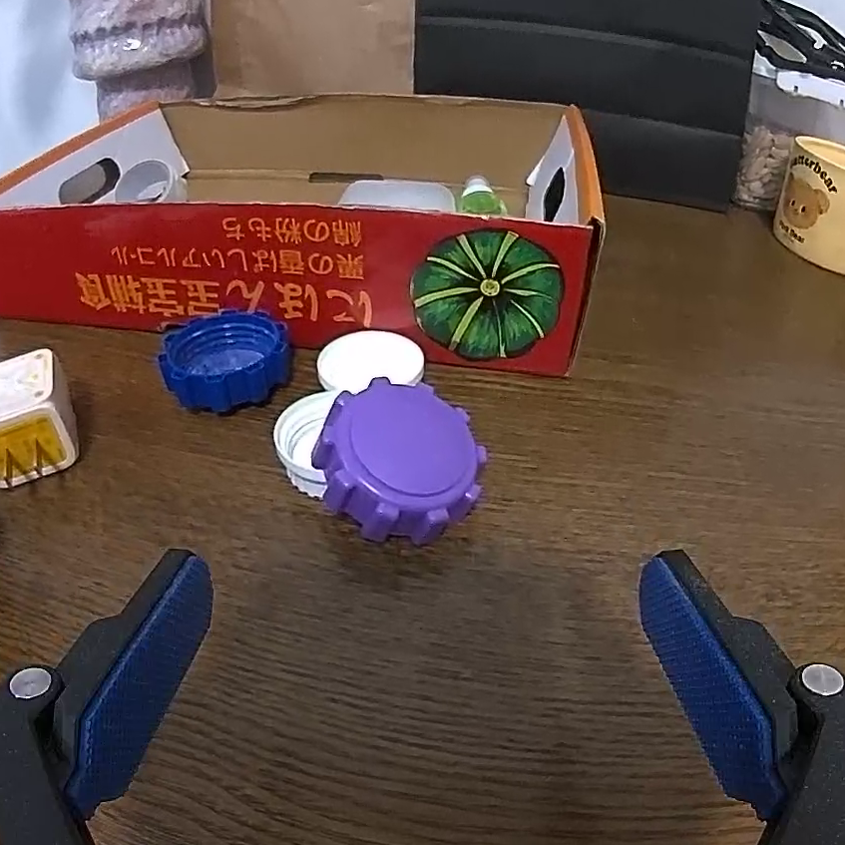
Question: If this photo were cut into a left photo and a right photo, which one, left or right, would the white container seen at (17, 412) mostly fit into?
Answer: left

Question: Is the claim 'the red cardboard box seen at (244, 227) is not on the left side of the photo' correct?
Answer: no

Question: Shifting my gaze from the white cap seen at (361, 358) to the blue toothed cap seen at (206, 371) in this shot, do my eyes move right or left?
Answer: left

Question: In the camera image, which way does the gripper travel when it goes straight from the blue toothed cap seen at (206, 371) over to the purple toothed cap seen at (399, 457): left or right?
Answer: right

